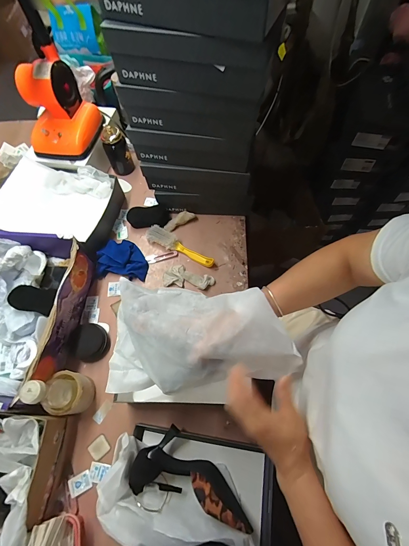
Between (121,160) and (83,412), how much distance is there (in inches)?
30.30

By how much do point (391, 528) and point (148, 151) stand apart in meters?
0.76

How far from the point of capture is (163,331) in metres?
0.43

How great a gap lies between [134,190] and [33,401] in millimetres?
691

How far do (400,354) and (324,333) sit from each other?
0.752 feet

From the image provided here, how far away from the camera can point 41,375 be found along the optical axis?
621 millimetres

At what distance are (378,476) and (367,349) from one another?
10.7 cm

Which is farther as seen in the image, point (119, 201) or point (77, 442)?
point (119, 201)

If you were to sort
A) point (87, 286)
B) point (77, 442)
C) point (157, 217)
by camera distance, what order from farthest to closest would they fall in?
point (157, 217)
point (87, 286)
point (77, 442)

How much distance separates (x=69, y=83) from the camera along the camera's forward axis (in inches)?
31.18

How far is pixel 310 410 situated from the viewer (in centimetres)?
36.8

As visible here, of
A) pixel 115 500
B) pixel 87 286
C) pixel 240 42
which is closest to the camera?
pixel 240 42

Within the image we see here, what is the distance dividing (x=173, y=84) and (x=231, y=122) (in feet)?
0.43

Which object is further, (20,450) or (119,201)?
(119,201)

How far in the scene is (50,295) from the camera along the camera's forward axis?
683 millimetres

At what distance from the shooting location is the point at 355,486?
243mm

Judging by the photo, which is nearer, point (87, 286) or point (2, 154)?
point (87, 286)

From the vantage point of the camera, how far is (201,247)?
810 mm

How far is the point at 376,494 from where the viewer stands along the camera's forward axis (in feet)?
0.73

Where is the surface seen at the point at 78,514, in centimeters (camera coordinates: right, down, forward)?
(-26.0, 49.8, 55.1)

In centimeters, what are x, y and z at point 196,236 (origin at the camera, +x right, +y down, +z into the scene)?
(-2.5, -11.3, 82.7)

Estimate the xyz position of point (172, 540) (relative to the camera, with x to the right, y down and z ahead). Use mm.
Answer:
(-57, 484, 485)

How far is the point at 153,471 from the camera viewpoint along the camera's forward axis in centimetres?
53.6
